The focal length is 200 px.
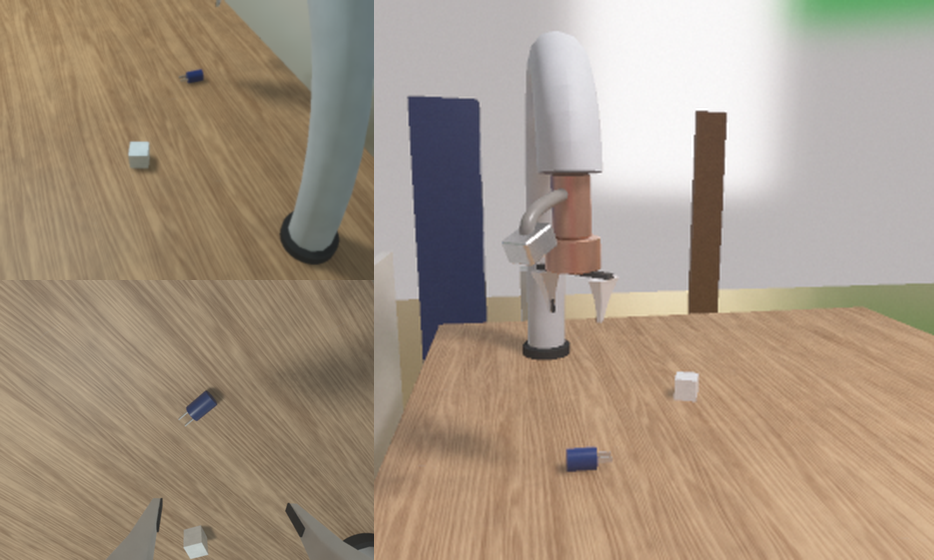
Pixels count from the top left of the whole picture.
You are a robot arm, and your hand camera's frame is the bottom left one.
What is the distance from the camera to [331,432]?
11.83 inches

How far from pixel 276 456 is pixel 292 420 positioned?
6.2cm

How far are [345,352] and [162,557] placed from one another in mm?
476

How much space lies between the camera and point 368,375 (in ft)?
0.874

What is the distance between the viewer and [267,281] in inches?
8.92

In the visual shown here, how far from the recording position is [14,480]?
0.345m

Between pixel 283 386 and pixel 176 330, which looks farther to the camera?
pixel 283 386

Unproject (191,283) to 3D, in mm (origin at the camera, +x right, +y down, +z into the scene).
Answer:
(4, -153, 229)

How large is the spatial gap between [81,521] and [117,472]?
140mm

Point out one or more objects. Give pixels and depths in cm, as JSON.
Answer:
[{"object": "block", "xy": [195, 542], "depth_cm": 35.5}, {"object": "plug", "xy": [199, 407], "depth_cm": 25.9}]

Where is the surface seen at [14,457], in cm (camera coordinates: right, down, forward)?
(-27.6, 6.0, 32.6)

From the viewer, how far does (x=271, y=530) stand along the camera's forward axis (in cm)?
38.4

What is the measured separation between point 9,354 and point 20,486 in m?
0.224

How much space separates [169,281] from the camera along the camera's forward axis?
0.228 metres

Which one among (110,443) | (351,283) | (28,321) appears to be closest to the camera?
(351,283)

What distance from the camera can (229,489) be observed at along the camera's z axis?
0.346 metres

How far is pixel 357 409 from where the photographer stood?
11.23 inches

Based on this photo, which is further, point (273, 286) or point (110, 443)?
point (110, 443)
